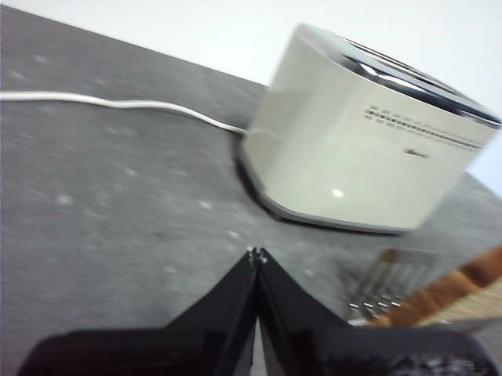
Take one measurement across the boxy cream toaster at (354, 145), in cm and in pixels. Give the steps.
Actual size ~ 24.0 cm
Endpoints: (262, 101), (447, 190)
Apparent size = sqrt((447 - 262)**2 + (190 - 101)**2) = 205 px
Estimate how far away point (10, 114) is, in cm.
34.9
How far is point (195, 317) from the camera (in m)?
0.083
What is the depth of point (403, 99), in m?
0.314
